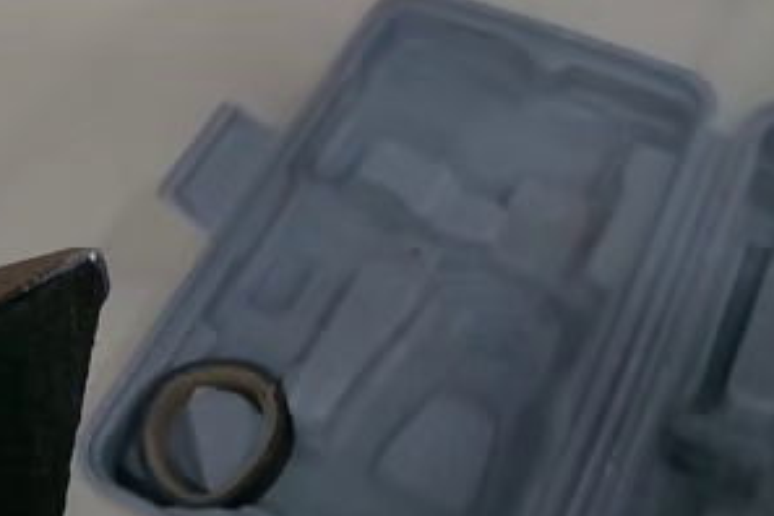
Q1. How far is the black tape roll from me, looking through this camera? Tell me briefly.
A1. 28.5 centimeters from the camera.

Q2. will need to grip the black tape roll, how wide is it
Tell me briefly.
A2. The black tape roll: about 4.1 centimeters.

